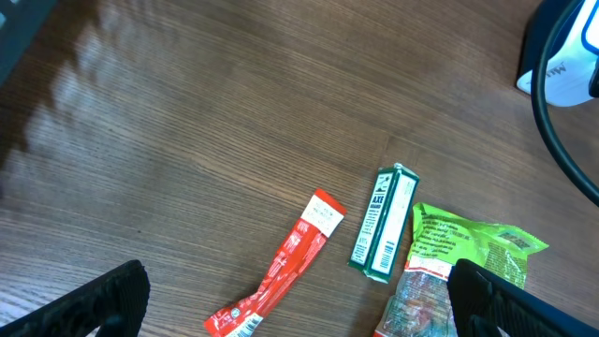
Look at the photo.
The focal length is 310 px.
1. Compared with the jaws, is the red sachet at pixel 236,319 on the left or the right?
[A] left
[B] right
A
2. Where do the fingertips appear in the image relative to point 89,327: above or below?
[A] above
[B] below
A
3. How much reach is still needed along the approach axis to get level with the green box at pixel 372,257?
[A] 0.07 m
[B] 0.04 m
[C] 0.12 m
C
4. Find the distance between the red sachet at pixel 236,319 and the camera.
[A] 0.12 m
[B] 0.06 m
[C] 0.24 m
C
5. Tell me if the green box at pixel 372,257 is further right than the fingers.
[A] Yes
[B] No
A
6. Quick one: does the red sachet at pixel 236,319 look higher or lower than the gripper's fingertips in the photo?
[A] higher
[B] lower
B
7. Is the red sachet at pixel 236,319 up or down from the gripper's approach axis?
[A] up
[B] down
B
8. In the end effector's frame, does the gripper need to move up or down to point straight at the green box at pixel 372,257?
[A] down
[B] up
A
